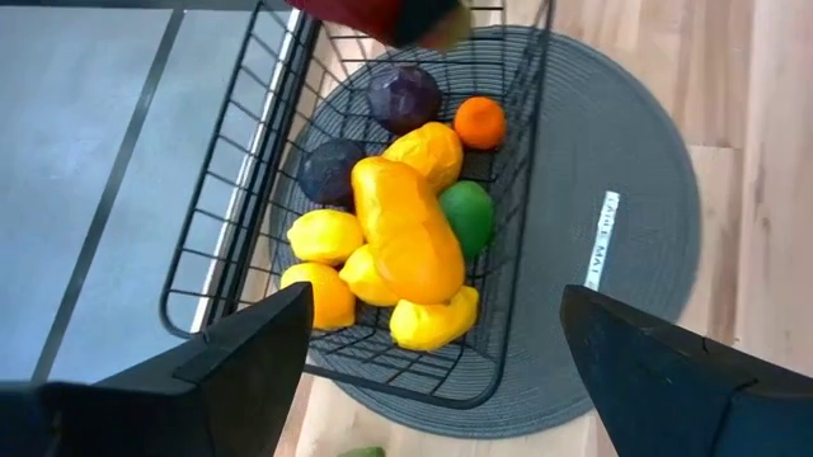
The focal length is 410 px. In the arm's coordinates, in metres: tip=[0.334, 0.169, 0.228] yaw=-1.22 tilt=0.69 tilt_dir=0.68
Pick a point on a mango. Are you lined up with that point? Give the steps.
Mango: at (405, 235)
Going straight down, the gripper lands at: (499, 339)
Gap right in the image: about -0.053 m
Gap up in the image: about 0.065 m
Image right, in the arm's axes = (cos(yaw), sin(yaw)) = (cos(-1.22), sin(-1.22)) = (0.344, -0.939)
Image up, in the arm's axes = (-sin(yaw), cos(yaw)) = (0.939, 0.344)
Move = gap right * image right + gap up * image up = -0.053 * (0.344, -0.939) + 0.065 * (0.939, 0.344) = (0.043, 0.072) m
Target = tip + move = (0.334, 0.169) + (0.043, 0.072) = (0.377, 0.241) m
Length of the move = sqrt(0.043^2 + 0.072^2) = 0.084 m
Lined up (within 0.02 m)? 0.084 >= 0.02, so no
